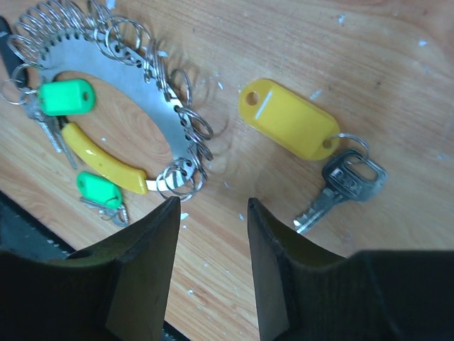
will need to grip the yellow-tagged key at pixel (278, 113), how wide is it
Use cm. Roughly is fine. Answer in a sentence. The yellow-tagged key at pixel (278, 113) is approximately 2 centimeters in width.
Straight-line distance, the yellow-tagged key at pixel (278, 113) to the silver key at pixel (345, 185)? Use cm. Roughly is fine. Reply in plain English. Straight-line distance, the yellow-tagged key at pixel (278, 113) to the silver key at pixel (345, 185): 4 centimeters.
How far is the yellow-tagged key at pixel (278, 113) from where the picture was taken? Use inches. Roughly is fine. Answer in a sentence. Measured from the camera, the yellow-tagged key at pixel (278, 113) is 5 inches away.
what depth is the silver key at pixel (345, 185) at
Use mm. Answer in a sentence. Seen from the camera, the silver key at pixel (345, 185) lies at a depth of 125 millimeters.
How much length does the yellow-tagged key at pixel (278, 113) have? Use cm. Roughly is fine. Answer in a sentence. The longest side of the yellow-tagged key at pixel (278, 113) is approximately 5 centimeters.
